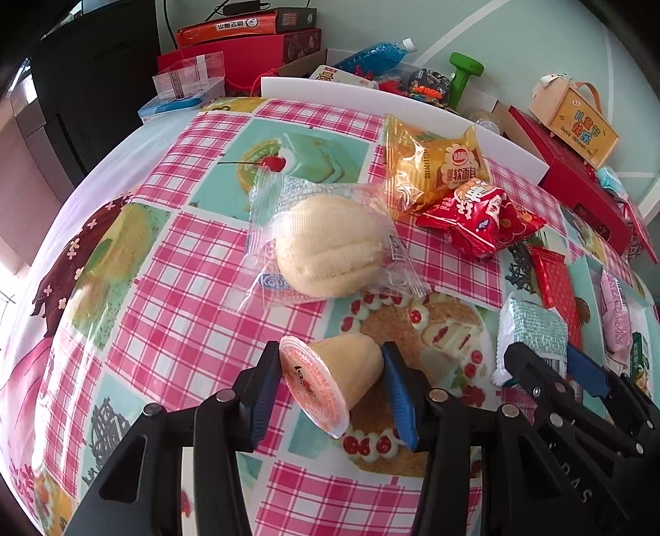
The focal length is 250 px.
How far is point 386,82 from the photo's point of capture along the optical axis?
1.136 feet

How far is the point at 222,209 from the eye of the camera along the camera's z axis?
0.166m

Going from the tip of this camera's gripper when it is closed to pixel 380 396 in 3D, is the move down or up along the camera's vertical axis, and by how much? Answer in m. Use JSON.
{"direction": "down", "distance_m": 0.024}

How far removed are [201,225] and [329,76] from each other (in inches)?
13.69

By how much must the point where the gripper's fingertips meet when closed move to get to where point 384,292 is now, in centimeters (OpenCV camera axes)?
(3.4, -3.0, 2.0)

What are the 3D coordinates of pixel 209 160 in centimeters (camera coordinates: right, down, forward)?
(-10.3, -10.6, 18.2)

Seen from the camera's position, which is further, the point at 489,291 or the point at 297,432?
the point at 489,291

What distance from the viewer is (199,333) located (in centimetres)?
12.8

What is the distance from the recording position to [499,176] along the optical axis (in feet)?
0.703

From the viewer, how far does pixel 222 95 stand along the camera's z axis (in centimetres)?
34.4

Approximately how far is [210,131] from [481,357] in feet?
0.967

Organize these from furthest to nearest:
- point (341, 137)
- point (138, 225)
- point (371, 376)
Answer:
point (341, 137) → point (138, 225) → point (371, 376)

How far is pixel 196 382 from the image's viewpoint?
0.116 m

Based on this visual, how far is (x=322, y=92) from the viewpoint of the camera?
0.248 meters

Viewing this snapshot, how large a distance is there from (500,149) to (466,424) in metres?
0.328

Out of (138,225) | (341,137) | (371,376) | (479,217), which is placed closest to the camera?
(371,376)

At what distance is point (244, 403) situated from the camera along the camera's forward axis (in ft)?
0.232

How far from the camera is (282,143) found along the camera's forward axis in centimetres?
19.3

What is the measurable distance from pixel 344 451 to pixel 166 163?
26.3 centimetres

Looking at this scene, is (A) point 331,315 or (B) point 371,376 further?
(A) point 331,315

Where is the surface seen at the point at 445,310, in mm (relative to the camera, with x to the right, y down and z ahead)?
(74, 17, 149)

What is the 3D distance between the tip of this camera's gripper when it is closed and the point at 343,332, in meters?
0.013

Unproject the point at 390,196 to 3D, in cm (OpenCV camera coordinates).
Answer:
(4.5, -6.4, 17.3)

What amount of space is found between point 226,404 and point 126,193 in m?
0.224

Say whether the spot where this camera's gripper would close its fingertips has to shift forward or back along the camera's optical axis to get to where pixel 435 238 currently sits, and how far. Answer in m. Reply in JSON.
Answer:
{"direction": "forward", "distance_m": 0.044}

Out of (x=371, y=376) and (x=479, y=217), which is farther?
(x=479, y=217)

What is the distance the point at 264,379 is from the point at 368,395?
0.063 m
